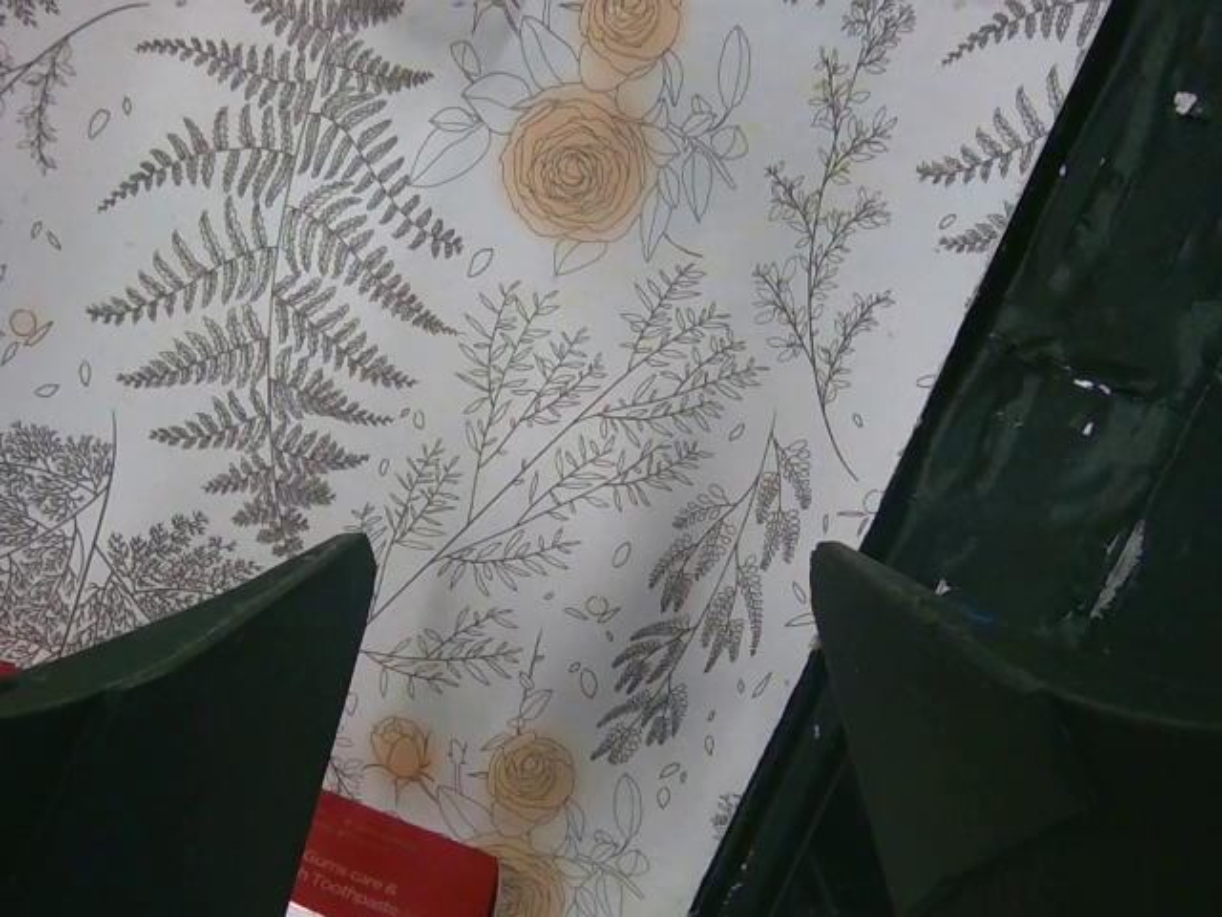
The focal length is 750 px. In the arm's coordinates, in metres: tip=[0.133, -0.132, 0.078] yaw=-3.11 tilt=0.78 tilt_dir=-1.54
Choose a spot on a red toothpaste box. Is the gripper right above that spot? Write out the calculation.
Red toothpaste box: at (371, 864)
Where the gripper would land: (592, 506)
Gap right in the picture ≈ -0.061 m
Gap up in the picture ≈ -0.099 m
Picture right, in the arm's axes = (cos(yaw), sin(yaw)) = (cos(-3.11), sin(-3.11)) = (-1.000, -0.032)
Picture up, in the arm's axes = (-sin(yaw), cos(yaw)) = (0.032, -1.000)
Move = gap right × picture right + gap up × picture up = -0.061 × (-1.000, -0.032) + (-0.099) × (0.032, -1.000) = (0.058, 0.101) m
New position = tip + move = (0.133, -0.132) + (0.058, 0.101) = (0.191, -0.031) m
Length of the move = √(0.058² + 0.101²) = 0.116 m
Lined up (within 0.02 m)? 0.116 ≥ 0.02, so no
